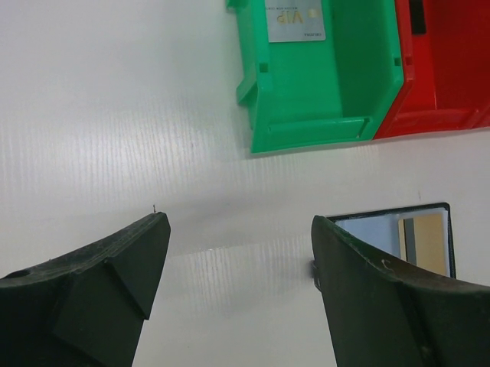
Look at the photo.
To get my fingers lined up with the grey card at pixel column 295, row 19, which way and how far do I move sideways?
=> right 1.9 inches
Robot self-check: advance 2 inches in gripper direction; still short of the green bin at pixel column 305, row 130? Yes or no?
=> yes
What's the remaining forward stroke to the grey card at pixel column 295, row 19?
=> approximately 8.9 inches
